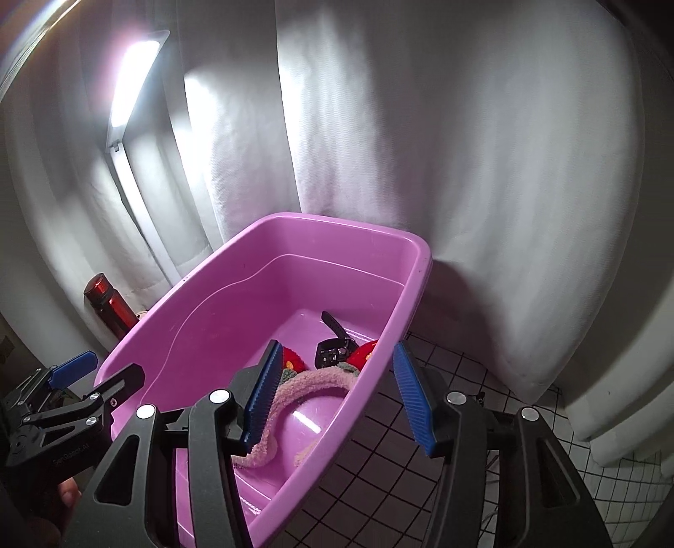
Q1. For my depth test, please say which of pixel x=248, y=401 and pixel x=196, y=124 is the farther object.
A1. pixel x=196, y=124

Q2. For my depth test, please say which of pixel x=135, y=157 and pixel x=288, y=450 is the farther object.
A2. pixel x=135, y=157

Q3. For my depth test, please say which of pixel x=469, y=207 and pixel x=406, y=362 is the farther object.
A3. pixel x=469, y=207

